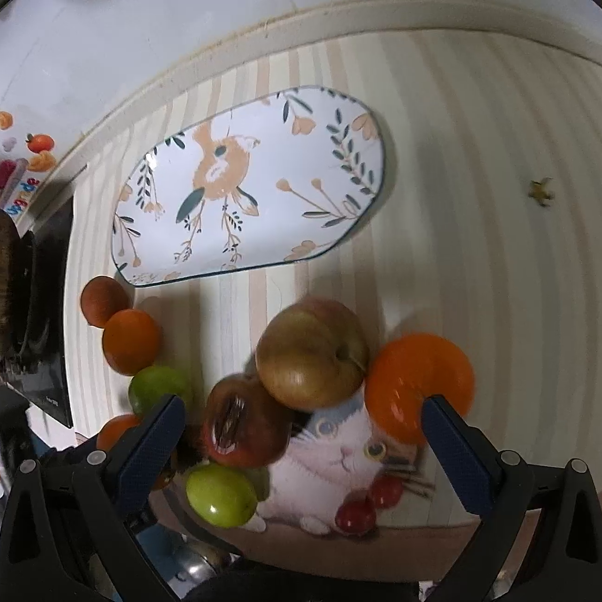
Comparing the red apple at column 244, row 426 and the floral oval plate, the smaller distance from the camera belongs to the red apple.
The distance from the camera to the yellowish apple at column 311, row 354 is 5.6 in.
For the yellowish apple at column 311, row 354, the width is 2.5 in.
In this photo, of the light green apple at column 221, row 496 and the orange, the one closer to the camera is the orange.
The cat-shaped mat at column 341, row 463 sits 7.5 in from the camera.
